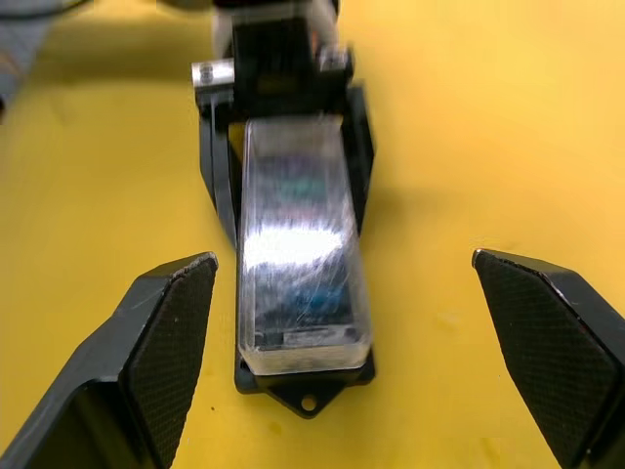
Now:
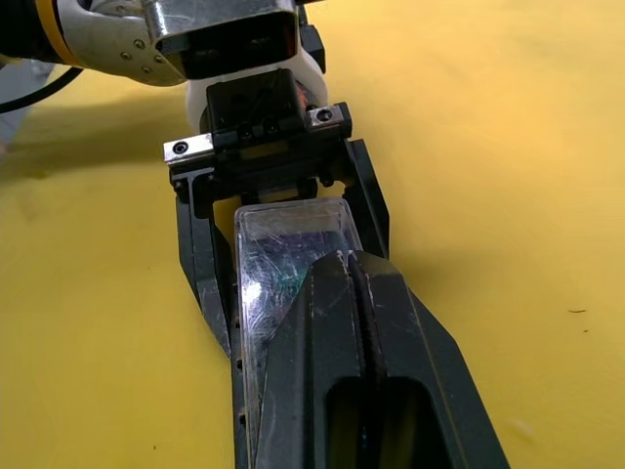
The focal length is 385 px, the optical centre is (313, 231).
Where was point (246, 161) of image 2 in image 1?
[261, 92]
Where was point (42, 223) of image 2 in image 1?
[75, 128]
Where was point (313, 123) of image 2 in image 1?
[322, 65]
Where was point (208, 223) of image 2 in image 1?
[226, 140]
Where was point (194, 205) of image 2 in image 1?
[215, 123]
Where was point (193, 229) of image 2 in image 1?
[213, 145]
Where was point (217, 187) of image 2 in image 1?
[234, 110]
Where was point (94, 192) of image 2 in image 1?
[120, 106]
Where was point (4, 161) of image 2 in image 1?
[35, 67]
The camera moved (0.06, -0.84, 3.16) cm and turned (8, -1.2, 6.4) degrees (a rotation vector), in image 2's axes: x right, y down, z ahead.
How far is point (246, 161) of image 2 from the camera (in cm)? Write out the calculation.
Match in image 1: (261, 92)
Lens distortion: small
With the camera's turn undone = (261, 92) rotated by (-8, 1.2, -6.4) degrees = (259, 156)
Shift in x = 259 - 246 = 13 px
Pixels from centre = 259 - 313 = -54 px
Depth = (focal length * move right - pixels from centre * move ahead) / shift = (385 * 0.06 - (-54) * 3.16) / 13 = (23.1 - (-170.64)) / 13 = 193.74 / 13 = 14.9 cm
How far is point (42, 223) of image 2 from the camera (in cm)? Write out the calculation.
Match in image 1: (75, 128)
Lens distortion: small
With the camera's turn undone = (75, 128) rotated by (-8, 1.2, -6.4) degrees = (84, 210)
Shift in x = 84 - 42 = 42 px
Pixels from centre = 84 - 313 = -229 px
Depth = (focal length * move right - pixels from centre * move ahead) / shift = (385 * 0.06 - (-229) * 3.16) / 42 = (23.1 - (-723.64)) / 42 = 746.74 / 42 = 17.8 cm
